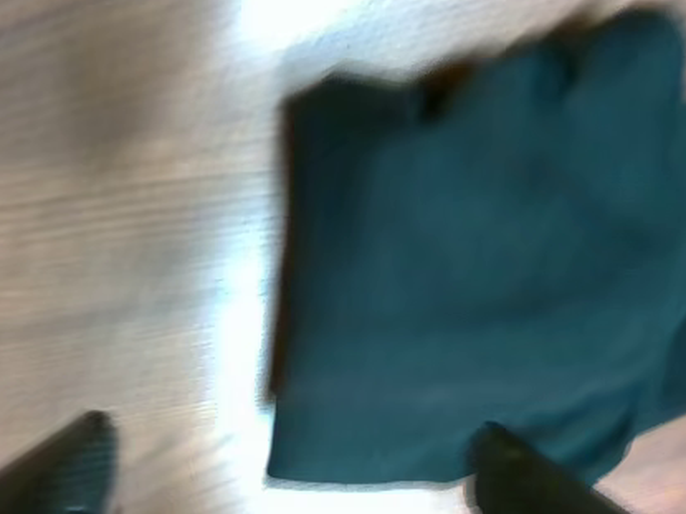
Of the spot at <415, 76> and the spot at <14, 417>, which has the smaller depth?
the spot at <415, 76>

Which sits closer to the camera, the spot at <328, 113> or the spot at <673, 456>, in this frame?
the spot at <328, 113>

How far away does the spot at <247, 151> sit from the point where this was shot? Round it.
about 22 cm

